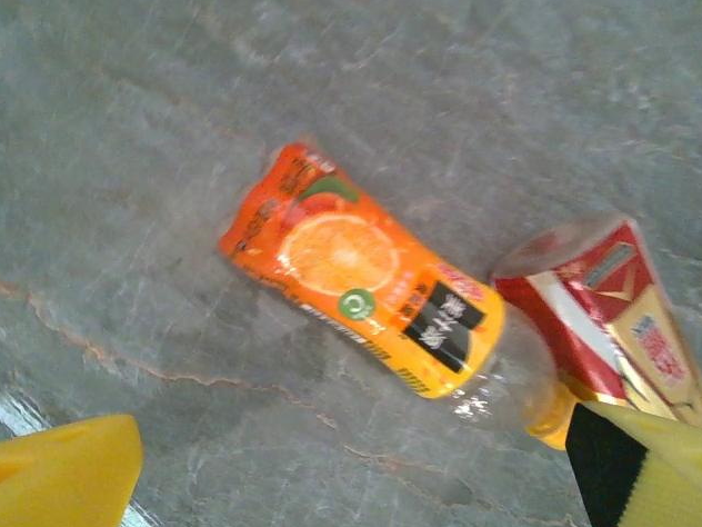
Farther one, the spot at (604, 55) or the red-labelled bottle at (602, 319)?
The spot at (604, 55)
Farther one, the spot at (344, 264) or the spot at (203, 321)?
The spot at (203, 321)
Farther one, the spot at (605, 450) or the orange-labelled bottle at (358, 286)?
The orange-labelled bottle at (358, 286)
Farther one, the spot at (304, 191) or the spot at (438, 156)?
The spot at (438, 156)
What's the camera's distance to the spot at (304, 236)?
17.4 cm
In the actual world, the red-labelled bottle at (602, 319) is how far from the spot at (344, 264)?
12.8 cm
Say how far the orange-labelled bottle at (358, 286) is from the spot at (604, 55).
26.3 cm
